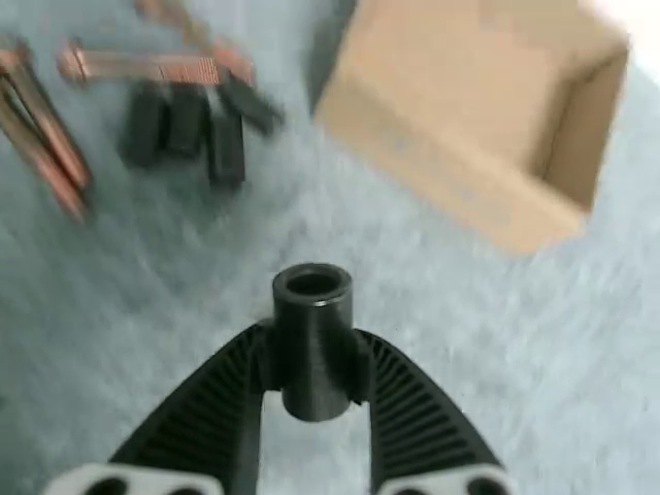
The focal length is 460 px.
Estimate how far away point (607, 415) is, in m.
0.278
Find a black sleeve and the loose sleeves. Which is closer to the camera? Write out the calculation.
Black sleeve: at (311, 310), depth ≈ 10.8 cm
Loose sleeves: at (186, 125), depth ≈ 22.7 cm
Compare the depths: 10.8 < 22.7
Closer: black sleeve
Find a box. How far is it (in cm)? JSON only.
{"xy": [453, 175], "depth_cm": 25.4}
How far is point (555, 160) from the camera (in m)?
0.312
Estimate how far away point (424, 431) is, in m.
0.089
